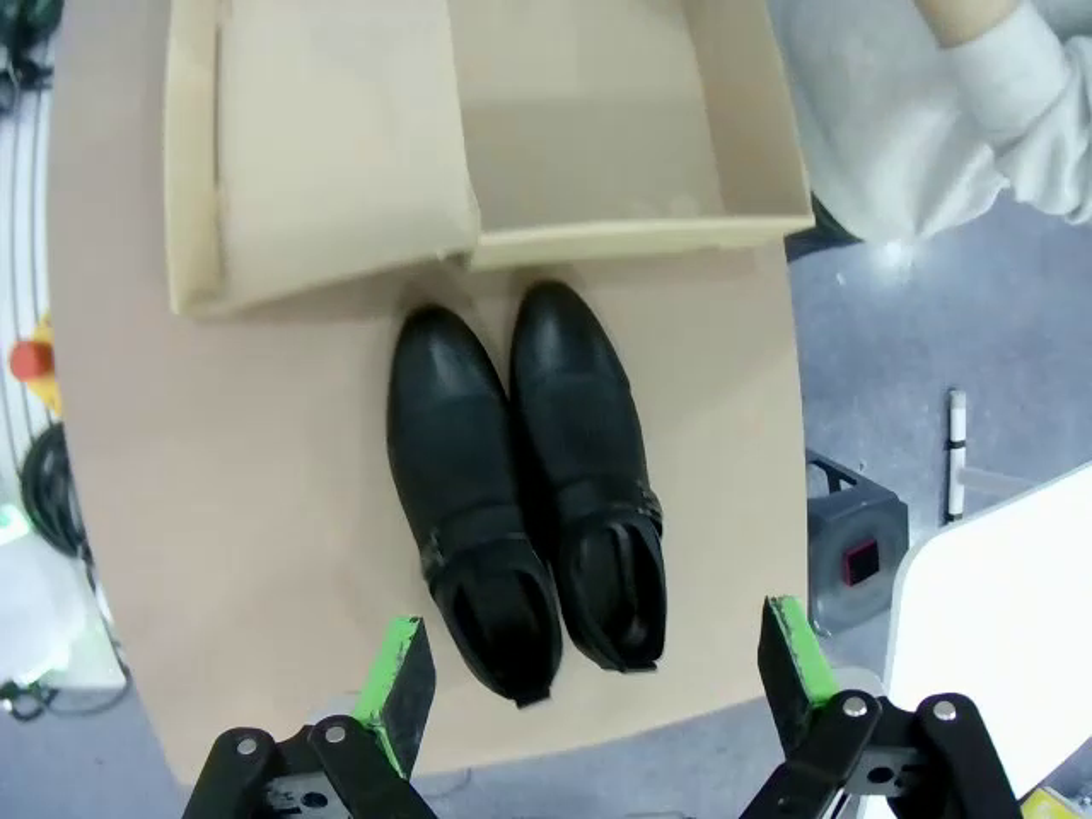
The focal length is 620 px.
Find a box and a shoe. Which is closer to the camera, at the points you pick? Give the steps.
Box: at (350, 137), depth: about 32.6 cm
Shoe: at (449, 418), depth: about 38.8 cm
Depths: 32.6 < 38.8
Closer to the camera: box
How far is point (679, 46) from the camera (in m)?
0.433
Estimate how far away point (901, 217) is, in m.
0.532
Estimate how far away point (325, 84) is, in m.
0.331
